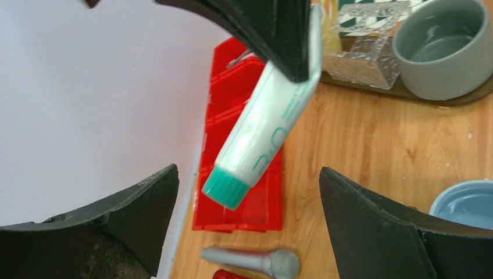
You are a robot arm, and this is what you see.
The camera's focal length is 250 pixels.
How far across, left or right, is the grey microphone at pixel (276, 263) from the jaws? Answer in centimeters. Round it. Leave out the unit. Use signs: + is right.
+4
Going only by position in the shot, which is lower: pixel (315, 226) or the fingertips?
pixel (315, 226)
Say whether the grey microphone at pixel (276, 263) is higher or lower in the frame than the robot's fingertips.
lower
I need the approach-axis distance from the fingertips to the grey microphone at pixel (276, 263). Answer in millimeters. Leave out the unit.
20
